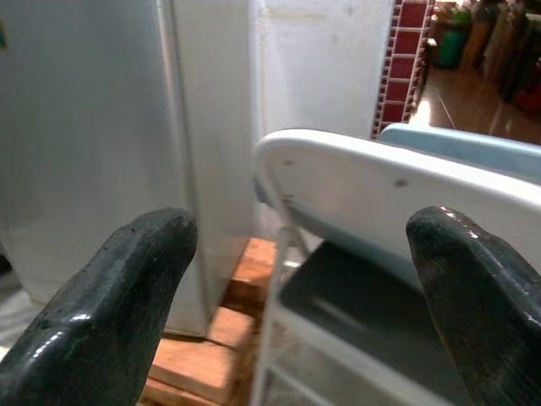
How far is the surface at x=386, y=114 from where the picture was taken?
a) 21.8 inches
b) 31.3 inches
b
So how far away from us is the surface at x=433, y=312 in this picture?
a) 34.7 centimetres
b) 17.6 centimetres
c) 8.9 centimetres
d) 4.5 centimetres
c
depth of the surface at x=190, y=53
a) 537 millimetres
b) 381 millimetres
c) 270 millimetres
a
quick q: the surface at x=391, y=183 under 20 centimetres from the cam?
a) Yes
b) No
b
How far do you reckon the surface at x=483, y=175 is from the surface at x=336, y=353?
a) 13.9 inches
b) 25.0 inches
a
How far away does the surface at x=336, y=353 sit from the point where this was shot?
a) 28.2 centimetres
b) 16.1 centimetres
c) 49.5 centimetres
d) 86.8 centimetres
c
